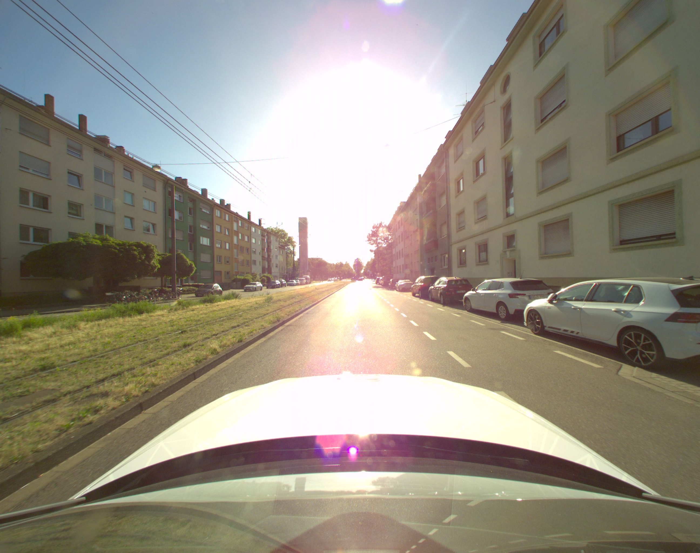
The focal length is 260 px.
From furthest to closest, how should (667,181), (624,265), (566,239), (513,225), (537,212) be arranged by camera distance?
(513,225)
(537,212)
(566,239)
(624,265)
(667,181)

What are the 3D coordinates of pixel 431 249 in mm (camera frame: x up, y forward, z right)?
(2877, 30101, 8823)

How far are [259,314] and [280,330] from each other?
3.32 m

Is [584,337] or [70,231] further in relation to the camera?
[70,231]

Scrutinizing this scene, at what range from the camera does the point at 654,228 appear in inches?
318

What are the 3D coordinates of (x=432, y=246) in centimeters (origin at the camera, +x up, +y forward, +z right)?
(315, 2972, 876)

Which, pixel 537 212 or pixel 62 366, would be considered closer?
pixel 62 366

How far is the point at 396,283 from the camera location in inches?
1515

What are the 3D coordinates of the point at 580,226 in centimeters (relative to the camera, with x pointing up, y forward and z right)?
(193, 1053, 907)

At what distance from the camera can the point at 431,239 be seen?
31.2m

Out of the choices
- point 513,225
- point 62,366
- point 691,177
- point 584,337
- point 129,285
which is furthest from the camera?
point 129,285

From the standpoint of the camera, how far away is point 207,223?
4563 centimetres

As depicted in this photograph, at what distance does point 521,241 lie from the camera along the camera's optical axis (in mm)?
14319

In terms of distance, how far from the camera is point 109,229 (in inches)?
1109

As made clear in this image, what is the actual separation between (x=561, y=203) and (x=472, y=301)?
573 cm

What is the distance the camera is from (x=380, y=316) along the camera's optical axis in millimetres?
11295

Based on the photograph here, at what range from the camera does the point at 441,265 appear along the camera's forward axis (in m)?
28.1

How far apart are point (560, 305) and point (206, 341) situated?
28.2ft

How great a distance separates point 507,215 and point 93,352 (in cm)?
1888

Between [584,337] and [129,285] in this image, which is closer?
[584,337]

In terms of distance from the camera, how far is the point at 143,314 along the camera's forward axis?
10.9m

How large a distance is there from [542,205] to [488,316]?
647 cm

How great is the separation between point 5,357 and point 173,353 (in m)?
3.44
